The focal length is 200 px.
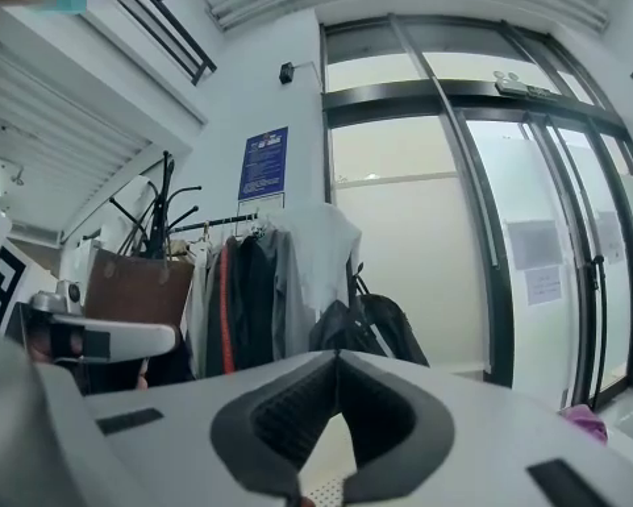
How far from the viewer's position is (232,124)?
128.1 cm

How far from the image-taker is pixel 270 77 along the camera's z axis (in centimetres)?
128.6

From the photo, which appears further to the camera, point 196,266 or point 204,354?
point 196,266

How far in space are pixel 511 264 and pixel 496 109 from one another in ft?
4.018

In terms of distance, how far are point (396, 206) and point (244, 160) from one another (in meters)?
0.989

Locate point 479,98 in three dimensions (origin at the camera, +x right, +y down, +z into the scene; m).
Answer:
(1.212, -1.210, 0.990)

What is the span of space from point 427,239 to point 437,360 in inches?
28.12

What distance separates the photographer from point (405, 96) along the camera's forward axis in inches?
45.34

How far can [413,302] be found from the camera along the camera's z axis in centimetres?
102.3

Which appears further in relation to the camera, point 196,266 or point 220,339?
point 196,266

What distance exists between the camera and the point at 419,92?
1126 millimetres

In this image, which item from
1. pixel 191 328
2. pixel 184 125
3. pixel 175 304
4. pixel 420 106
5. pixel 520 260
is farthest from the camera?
pixel 184 125

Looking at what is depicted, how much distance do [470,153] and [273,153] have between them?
48.95 inches

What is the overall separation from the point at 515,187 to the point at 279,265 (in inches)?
59.33

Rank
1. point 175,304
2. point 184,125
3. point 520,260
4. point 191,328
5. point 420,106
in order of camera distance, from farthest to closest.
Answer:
point 184,125
point 420,106
point 520,260
point 191,328
point 175,304

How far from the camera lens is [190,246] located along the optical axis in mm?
712

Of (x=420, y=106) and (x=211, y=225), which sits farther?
(x=420, y=106)

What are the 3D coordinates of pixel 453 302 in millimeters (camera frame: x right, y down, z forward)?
(767, 276, 947)

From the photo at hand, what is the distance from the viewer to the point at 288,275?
569mm

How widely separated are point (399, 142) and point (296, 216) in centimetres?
102.4

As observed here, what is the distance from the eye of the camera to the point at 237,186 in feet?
3.644

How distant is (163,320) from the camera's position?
0.486 meters

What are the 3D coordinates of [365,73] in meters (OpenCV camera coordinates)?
(0.404, -1.650, 1.408)
